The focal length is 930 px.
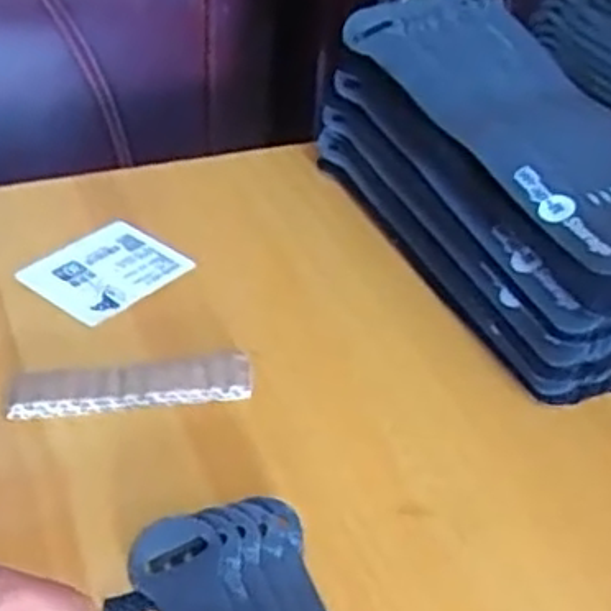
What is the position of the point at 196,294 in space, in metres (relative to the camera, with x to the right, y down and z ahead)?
(-0.046, -0.004, 0.400)

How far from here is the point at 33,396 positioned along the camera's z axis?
328 mm

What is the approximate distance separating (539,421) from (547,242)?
68 millimetres

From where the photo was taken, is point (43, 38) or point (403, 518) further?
point (43, 38)

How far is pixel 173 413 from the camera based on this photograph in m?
0.338

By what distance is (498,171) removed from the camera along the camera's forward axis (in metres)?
0.359

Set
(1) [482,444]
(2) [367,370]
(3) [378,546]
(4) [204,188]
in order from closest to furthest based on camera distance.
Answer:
(3) [378,546] < (1) [482,444] < (2) [367,370] < (4) [204,188]

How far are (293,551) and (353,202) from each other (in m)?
0.213

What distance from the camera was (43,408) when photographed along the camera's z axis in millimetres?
328

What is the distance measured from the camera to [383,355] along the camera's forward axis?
14.91 inches

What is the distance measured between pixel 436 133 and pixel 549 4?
0.421 feet

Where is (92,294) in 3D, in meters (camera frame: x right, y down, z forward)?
(-0.088, -0.004, 0.390)

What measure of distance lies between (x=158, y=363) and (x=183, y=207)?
0.388 feet

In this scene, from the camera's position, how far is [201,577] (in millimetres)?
277

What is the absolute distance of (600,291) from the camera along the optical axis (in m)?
0.321

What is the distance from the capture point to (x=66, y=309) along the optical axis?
0.382m

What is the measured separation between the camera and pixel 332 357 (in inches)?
14.85

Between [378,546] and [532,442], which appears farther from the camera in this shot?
[532,442]

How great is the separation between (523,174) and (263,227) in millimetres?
138

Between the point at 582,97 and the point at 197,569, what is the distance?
0.257m

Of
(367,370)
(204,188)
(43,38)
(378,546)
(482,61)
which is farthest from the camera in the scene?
(43,38)

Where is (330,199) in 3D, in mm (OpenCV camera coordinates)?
(13, -53, 465)
